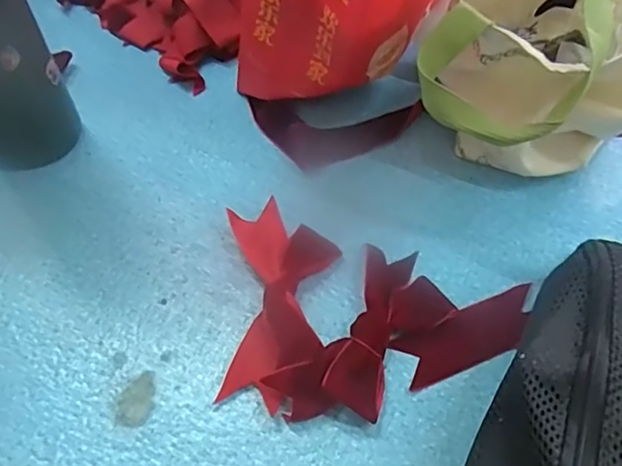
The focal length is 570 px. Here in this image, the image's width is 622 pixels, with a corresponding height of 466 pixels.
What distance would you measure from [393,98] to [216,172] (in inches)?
7.17

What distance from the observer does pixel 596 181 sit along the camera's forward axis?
1.527ft

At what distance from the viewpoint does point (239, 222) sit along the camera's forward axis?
0.439 metres

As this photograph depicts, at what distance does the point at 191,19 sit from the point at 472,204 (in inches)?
13.42

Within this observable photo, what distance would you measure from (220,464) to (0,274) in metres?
0.233

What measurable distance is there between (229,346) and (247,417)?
5.2 centimetres

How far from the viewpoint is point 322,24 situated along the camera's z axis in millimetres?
421

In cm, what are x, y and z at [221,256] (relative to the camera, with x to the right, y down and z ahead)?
(-6.9, 1.8, 43.4)

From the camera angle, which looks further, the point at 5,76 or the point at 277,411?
the point at 5,76

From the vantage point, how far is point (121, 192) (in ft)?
1.578

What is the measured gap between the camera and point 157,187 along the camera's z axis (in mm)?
484

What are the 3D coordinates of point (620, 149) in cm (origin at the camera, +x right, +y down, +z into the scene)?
(26.5, -7.1, 48.8)

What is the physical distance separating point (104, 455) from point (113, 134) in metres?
0.300

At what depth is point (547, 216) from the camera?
44.5 centimetres

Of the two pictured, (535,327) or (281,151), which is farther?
(281,151)

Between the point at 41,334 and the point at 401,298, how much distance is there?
0.252 metres

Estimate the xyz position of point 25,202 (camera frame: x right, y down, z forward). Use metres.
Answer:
(-0.241, -0.026, 0.479)

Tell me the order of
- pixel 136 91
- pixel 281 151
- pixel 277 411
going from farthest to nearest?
1. pixel 136 91
2. pixel 281 151
3. pixel 277 411

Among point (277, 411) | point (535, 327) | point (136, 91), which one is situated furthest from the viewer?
point (136, 91)

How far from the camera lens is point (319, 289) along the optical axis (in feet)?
1.355

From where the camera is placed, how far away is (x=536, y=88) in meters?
0.464

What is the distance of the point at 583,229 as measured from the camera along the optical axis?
17.12 inches
